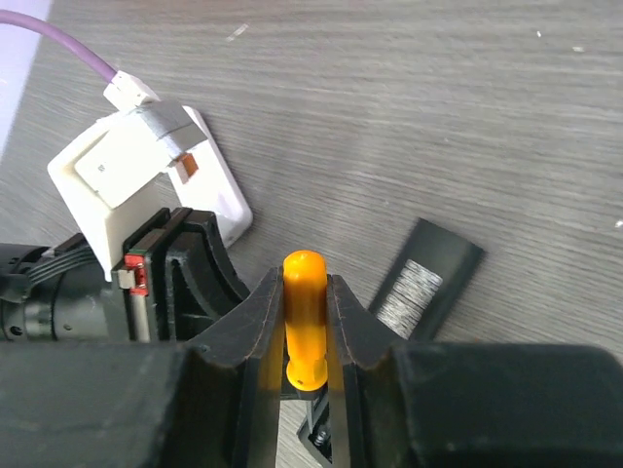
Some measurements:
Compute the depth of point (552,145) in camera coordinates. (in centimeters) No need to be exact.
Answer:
19
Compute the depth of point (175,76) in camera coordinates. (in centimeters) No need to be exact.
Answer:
37
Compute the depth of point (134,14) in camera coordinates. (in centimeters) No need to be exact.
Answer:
43
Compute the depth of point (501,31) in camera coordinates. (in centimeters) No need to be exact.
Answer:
21
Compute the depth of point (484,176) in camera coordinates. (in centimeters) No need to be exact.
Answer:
20
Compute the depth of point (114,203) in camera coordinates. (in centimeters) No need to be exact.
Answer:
16
